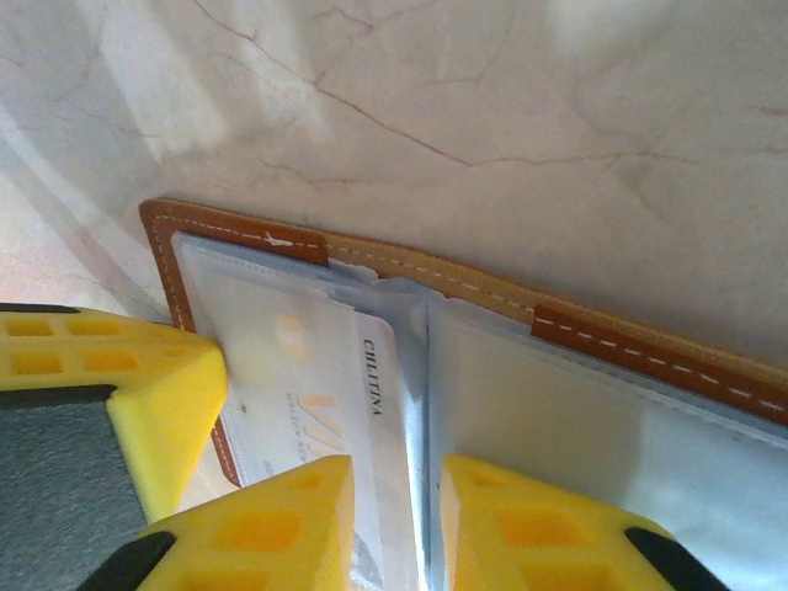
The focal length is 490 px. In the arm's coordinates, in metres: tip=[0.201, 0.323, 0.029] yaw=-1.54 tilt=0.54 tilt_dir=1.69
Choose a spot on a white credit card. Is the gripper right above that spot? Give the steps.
White credit card: at (323, 369)
Going straight down, the gripper lands at: (415, 452)
Offset right in the picture ≈ -0.023 m
Offset up in the picture ≈ 0.012 m
Picture right, in the arm's axes = (cos(yaw), sin(yaw)) = (cos(-1.54), sin(-1.54)) = (0.031, -1.000)
Picture up, in the arm's axes = (-sin(yaw), cos(yaw)) = (1.000, 0.031)
Move = offset right × picture right + offset up × picture up = -0.023 × (0.031, -1.000) + 0.012 × (1.000, 0.031) = (0.011, 0.023) m
Goal = tip + move = (0.201, 0.323) + (0.011, 0.023) = (0.212, 0.346) m
Distance to move = √(0.011² + 0.023²) = 0.025 m
Lined up (within 0.02 m)? 0.025 ≥ 0.02, so no
